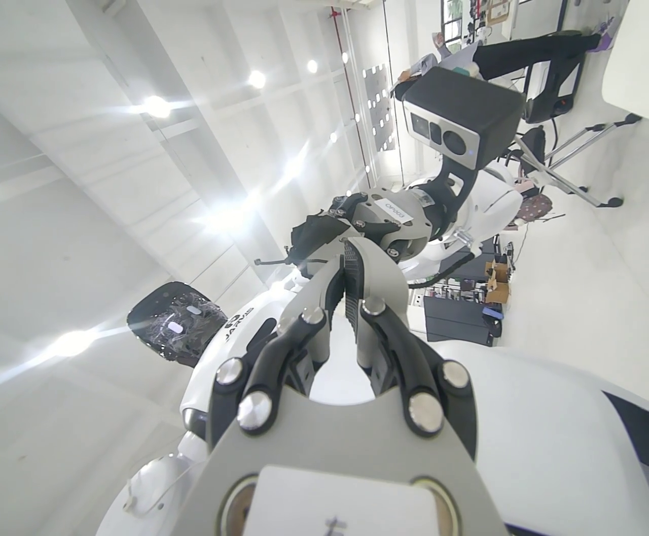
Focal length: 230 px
depth check: the spot at pixel (x=175, y=44) vs the spot at pixel (x=586, y=166), which is farther
the spot at pixel (x=175, y=44)
Say which is more distant from the camera: the spot at pixel (x=555, y=460) or the spot at pixel (x=276, y=154).
That's the spot at pixel (x=276, y=154).
Tell me which of the spot at pixel (x=269, y=103) and the spot at pixel (x=363, y=134) sits nearer to the lens.
It looks like the spot at pixel (x=269, y=103) is nearer.
Looking at this photo, what's the depth of the spot at pixel (x=103, y=375) in metres?
Its depth is about 2.39 meters.
